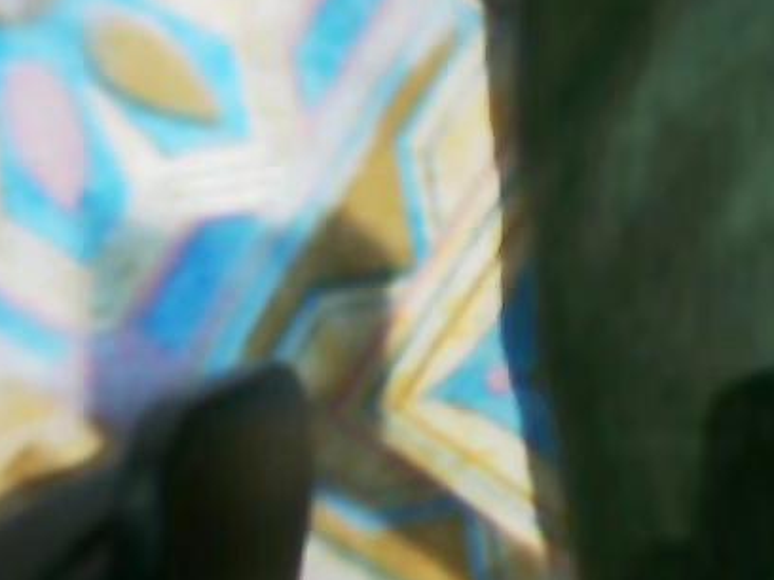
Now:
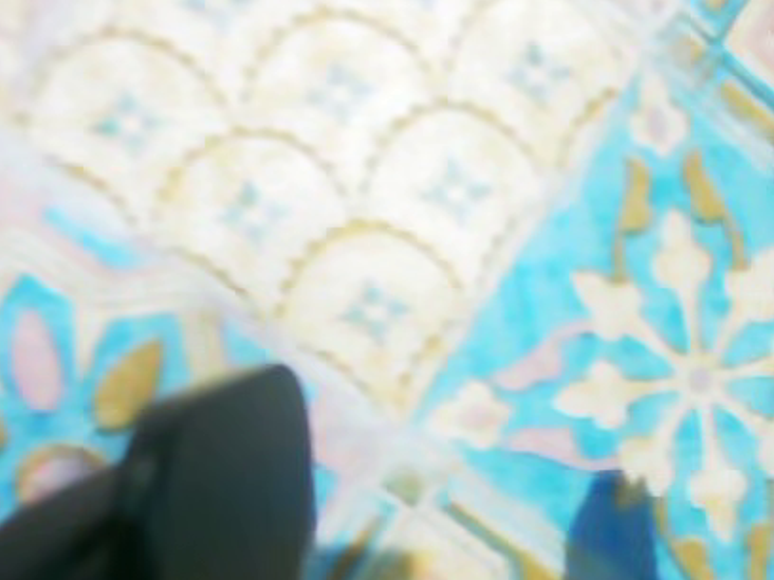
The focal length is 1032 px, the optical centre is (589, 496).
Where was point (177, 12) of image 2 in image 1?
out of view
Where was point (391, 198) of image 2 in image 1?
out of view
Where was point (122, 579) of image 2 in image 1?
on the gripper
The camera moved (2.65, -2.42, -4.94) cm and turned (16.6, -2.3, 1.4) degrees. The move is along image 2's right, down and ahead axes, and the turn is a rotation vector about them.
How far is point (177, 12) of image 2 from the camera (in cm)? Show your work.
Match in image 1: out of view, so can't triangulate
Depth ≈ 18.8 cm
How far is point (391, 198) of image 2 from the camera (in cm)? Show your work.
Match in image 1: out of view, so can't triangulate
Depth ≈ 19.8 cm
